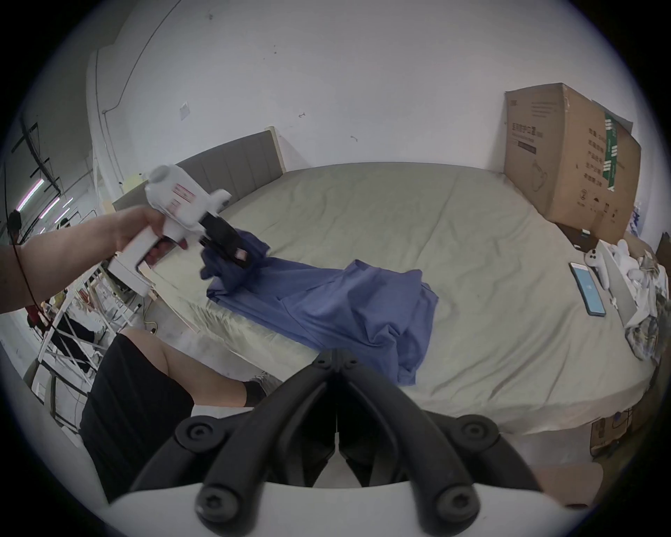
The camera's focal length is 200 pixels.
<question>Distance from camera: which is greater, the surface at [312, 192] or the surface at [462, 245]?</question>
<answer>surface at [312, 192]</answer>
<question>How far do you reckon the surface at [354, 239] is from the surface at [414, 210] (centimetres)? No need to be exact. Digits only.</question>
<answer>22</answer>
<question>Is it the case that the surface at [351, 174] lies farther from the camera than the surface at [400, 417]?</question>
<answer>yes</answer>
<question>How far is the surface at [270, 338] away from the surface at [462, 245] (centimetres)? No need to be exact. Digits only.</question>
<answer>44</answer>
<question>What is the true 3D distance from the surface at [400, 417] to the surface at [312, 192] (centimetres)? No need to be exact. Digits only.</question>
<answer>87</answer>
